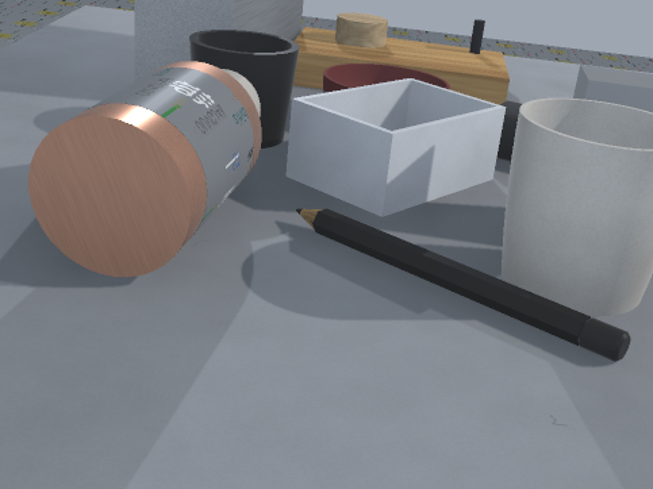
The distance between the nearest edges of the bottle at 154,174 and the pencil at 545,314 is 22 millimeters.
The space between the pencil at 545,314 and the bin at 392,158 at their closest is 26 millimeters.
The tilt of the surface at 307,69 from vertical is 0 deg.
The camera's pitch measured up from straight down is 66 deg.
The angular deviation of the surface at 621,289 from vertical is 7 deg.
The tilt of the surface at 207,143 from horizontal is 58 deg.
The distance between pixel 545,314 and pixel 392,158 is 96 millimeters.
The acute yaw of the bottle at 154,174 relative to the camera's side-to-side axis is 78 deg.
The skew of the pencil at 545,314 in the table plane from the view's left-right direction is 41 deg.
